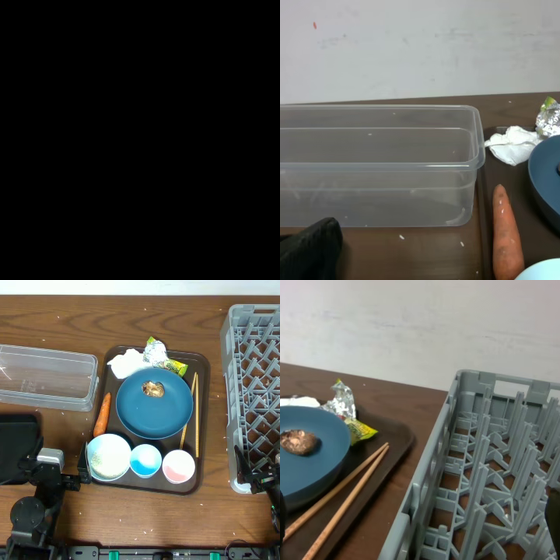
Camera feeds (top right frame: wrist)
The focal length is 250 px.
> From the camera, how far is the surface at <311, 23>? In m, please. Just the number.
0.541
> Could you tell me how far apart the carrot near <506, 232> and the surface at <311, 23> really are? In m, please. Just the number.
0.533
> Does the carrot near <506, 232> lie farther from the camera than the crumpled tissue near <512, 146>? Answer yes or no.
no
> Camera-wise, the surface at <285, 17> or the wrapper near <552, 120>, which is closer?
wrapper near <552, 120>
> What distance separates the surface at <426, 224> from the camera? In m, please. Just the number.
0.288
